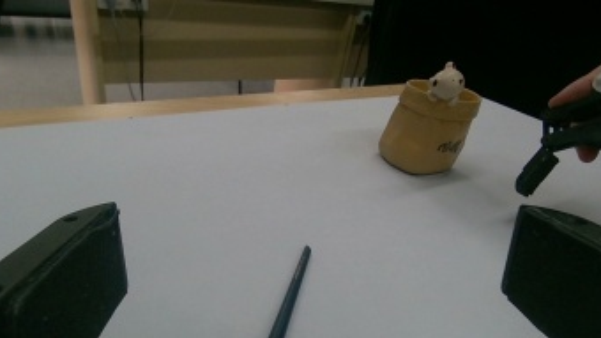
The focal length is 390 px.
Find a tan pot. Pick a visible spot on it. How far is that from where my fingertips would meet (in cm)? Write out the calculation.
Where the fingertips would meet: at (307, 219), depth: about 11.2 cm
Tan pot: at (423, 137), depth: about 36.3 cm
Ahead = object depth - fingertip depth = 36.3 - 11.2 = 25.1 cm
Right of the fingertips: about 13.2 cm
Down from the fingertips: about -7.3 cm
Distance = sqrt(ahead^2 + right^2 + down^2) = sqrt(25.1^2 + 13.2^2 + (-7.3)^2) = 29.3 cm
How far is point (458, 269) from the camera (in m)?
0.271
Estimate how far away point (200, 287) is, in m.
0.222
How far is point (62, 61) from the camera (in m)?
2.669
